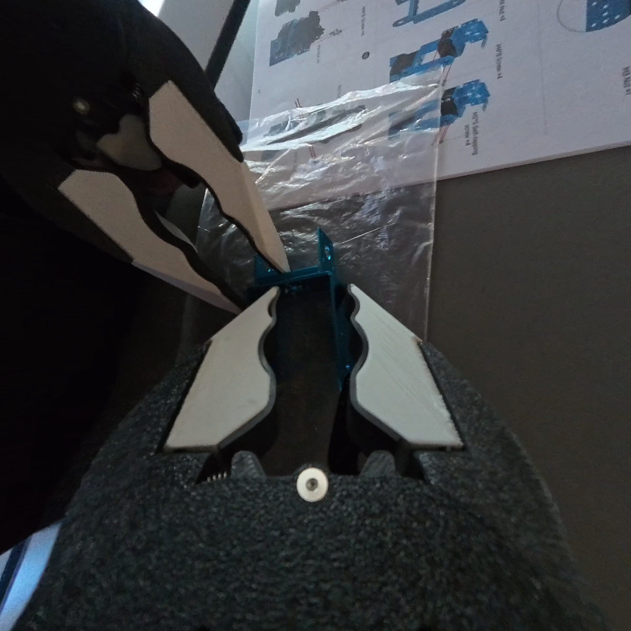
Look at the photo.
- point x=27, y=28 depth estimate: 9.8cm
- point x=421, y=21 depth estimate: 16.7cm
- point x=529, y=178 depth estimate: 13.2cm
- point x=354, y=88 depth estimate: 18.0cm
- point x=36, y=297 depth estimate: 17.4cm
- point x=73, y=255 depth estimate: 19.2cm
